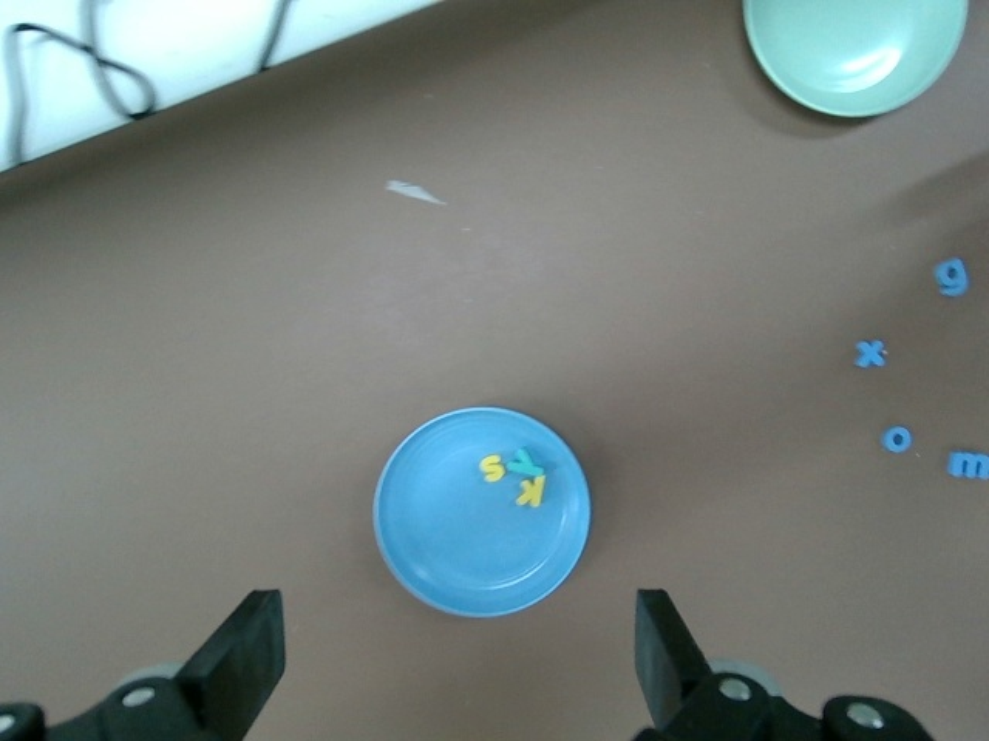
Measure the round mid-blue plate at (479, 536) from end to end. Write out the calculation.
Physical size: about 19.8 cm
Opposite edges: (374, 512), (589, 512)
Size in pixels = 589 - 374 = 215 px
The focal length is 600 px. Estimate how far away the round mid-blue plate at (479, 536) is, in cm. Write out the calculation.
Depth = focal length * physical size / size in pixels = 600 * 19.8 / 215 = 55.3 cm
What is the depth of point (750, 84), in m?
0.56
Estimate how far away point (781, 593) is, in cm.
58.6
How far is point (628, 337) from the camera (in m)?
0.57
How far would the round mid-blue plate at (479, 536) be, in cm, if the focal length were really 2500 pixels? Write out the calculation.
Depth = focal length * physical size / size in pixels = 2500 * 19.8 / 215 = 230.2 cm
